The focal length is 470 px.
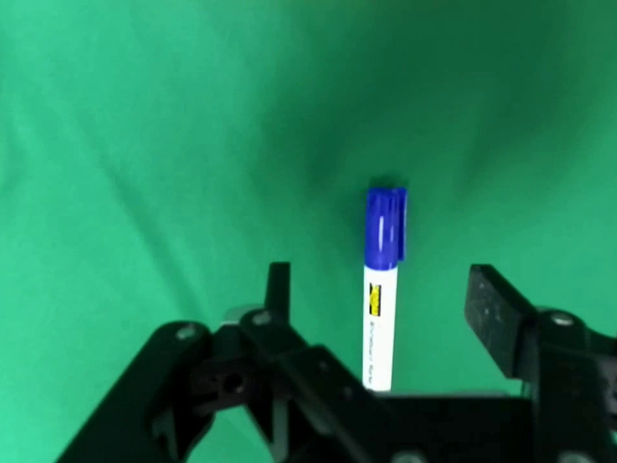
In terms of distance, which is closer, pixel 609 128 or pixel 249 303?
pixel 249 303

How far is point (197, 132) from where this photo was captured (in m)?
0.202

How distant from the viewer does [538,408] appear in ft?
0.273

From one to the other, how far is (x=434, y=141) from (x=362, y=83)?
0.140ft

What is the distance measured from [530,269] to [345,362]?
110mm

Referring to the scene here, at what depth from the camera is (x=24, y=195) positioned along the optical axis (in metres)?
0.206

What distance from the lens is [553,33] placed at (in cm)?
20.0

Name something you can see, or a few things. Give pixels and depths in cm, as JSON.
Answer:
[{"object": "marker", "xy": [380, 328], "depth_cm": 24.0}]

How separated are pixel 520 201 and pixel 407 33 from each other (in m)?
0.099

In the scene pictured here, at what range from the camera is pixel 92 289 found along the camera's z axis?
0.229 meters

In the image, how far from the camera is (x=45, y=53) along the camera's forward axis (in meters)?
0.183

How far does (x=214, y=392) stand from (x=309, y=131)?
0.416ft

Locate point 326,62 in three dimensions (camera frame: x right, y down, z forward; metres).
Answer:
(0.007, -0.070, 0.195)

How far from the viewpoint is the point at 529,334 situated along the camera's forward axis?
0.129m

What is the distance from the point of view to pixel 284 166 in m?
0.213

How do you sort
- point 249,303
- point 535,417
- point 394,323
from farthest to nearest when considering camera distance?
point 394,323
point 249,303
point 535,417

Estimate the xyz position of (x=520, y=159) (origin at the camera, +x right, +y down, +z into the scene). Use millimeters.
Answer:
(98, -33, 223)

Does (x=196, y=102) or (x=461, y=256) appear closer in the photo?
(x=196, y=102)
